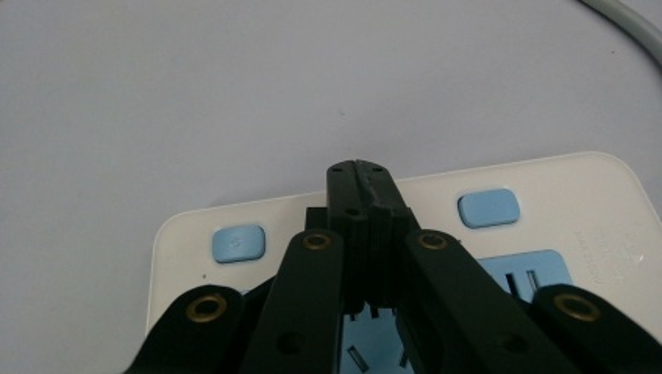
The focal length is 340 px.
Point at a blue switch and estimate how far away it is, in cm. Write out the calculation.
Pixel: (487, 208)
Edges: (459, 212), (517, 204)
Size in the image = sqrt((517 - 459)**2 + (212 - 204)**2) = 59 px
True size ~ 1.9 cm
Depth = focal length * true size / size in the image = 340 * 1.9 / 59 = 10.9 cm
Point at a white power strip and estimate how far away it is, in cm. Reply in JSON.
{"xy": [587, 217], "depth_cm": 10.8}
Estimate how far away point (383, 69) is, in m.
0.17
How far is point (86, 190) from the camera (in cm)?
16.7
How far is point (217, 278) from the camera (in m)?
0.11
